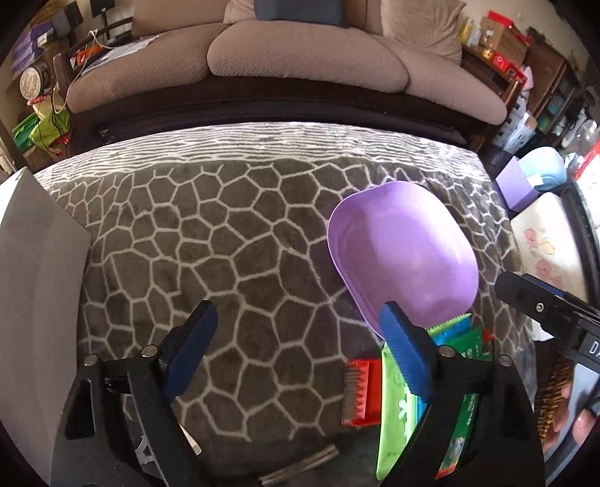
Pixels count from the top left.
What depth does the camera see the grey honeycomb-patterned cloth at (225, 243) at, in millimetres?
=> 174 millimetres
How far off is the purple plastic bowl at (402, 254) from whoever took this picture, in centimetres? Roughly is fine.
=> 18 centimetres
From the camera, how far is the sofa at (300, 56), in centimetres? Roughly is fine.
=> 50 centimetres
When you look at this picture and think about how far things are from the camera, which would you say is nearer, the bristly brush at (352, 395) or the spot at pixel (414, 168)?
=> the bristly brush at (352, 395)
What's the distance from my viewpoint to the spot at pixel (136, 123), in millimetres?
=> 595 millimetres
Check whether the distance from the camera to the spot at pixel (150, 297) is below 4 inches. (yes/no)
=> no
